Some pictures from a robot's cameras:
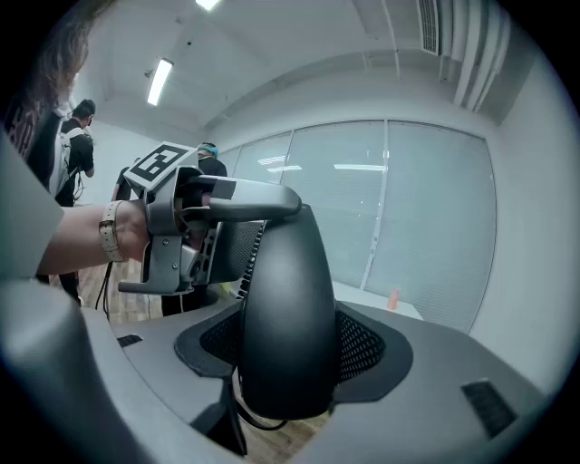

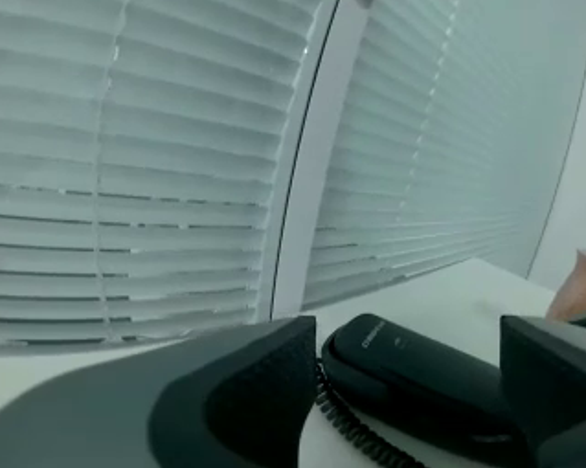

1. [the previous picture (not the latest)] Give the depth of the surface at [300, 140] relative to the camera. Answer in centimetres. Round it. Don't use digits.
One hundred forty-five centimetres
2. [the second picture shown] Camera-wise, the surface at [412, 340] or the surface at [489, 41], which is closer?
The surface at [412, 340]
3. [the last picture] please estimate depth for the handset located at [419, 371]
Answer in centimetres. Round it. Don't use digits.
Fifteen centimetres
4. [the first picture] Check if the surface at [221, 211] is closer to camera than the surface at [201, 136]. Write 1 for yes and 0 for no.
1
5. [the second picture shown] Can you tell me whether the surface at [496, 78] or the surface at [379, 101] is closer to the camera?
The surface at [379, 101]
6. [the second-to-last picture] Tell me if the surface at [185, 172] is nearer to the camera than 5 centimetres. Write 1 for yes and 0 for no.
0
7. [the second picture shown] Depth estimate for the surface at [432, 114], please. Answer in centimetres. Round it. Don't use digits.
Thirty-one centimetres
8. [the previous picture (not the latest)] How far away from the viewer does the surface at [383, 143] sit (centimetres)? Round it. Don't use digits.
Ninety-eight centimetres
